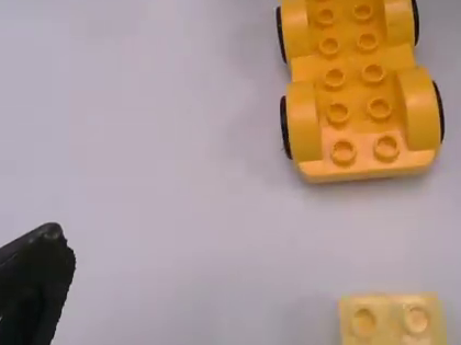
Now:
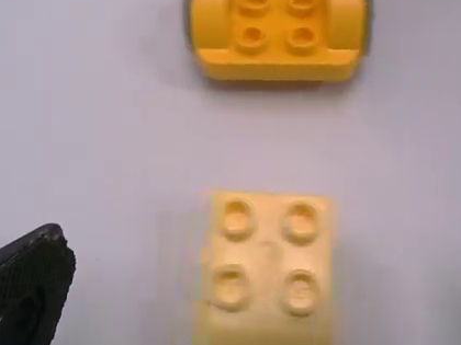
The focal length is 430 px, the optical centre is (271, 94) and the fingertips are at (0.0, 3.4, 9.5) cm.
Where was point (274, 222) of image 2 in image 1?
[394, 323]
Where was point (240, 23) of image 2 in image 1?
[330, 135]
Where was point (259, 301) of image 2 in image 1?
out of view
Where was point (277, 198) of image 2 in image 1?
[393, 302]
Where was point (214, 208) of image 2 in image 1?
[343, 317]
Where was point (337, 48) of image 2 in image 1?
[417, 150]
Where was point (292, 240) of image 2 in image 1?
[412, 334]
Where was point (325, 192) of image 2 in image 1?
[428, 288]
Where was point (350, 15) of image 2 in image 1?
[427, 122]
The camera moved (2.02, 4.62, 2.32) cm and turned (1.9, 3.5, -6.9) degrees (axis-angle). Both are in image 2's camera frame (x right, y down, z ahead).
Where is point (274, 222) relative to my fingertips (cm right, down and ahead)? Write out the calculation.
In image 1: (394, 323)
Lens distortion: small
Without the rotation = (394, 323) rotated by (-1.9, -3.5, 6.9) degrees = (339, 350)
Shift in y = 350 - 222 = 128 px
Pixels from centre = 350 - 94 = 256 px
Depth = (focal length * move down - pixels from centre * move ahead) / shift = (430 * 4.62 - 256 * 2.32) / 128 = (1986.6 - 593.92) / 128 = 1392.68 / 128 = 10.9 cm
Right of the camera = (x - centre x) * depth / focal length = (274 - 271) * 10.9 / 430 = 0.1 cm
Down from the camera = (y - centre y) * depth / focal length = (222 - 94) * 10.9 / 430 = 3.2 cm
Offset = (right, down, depth) - fingertips = (0.1, 3.2, 10.9) - (0.0, 3.4, 9.5) = (0.1, -0.2, 1.4) cm
Between the fingers? maybe
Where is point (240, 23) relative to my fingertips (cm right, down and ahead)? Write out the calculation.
In image 1: (330, 135)
Lens distortion: small
Without the rotation = (330, 135) rotated by (-1.9, -3.5, 6.9) degrees = (297, 154)
Shift in y = 154 - 23 = 131 px
Pixels from centre = 154 - 94 = 60 px
Depth = (focal length * move down - pixels from centre * move ahead) / shift = (430 * 4.62 - 60 * 2.32) / 131 = (1986.6 - 139.2) / 131 = 1847.4 / 131 = 14.1 cm
Right of the camera = (x - centre x) * depth / focal length = (240 - 271) * 14.1 / 430 = -1.0 cm
Down from the camera = (y - centre y) * depth / focal length = (23 - 94) * 14.1 / 430 = -2.3 cm
Offset = (right, down, depth) - fingertips = (-1.0, -2.3, 14.1) - (0.0, 3.4, 9.5) = (-1.0, -5.7, 4.6) cm
Between the fingers? no
